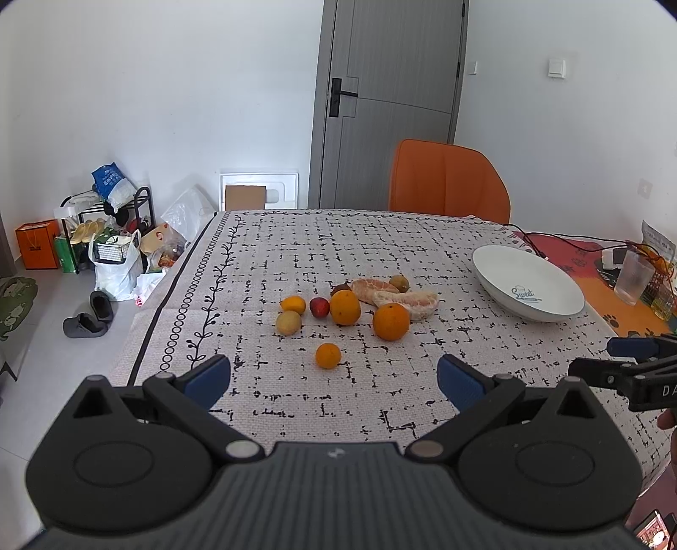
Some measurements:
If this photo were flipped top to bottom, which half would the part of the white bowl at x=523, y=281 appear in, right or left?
right

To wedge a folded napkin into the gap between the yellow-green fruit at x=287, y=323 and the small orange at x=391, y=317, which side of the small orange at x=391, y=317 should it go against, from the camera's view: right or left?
left

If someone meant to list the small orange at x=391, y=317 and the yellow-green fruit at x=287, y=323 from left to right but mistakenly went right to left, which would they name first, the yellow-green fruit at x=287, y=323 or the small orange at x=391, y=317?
the small orange

